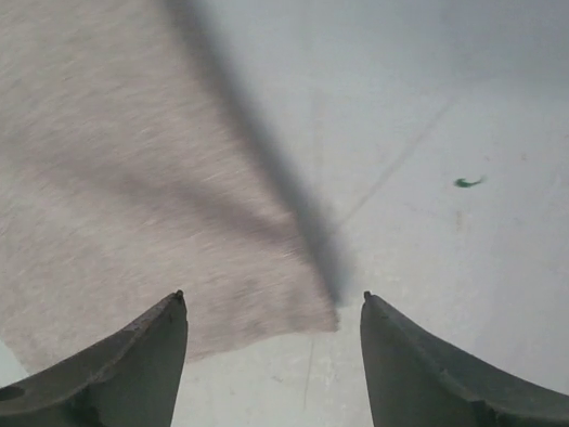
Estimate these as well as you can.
Where does the cloth at (18,107) sit laterally compared with the fingertips? Answer in cm. A rough figure will do.
14 to the left
How far forward is the cloth at (18,107), measured from the fingertips along where the gripper points? Answer in cm. A rough figure will do. Number only.
14
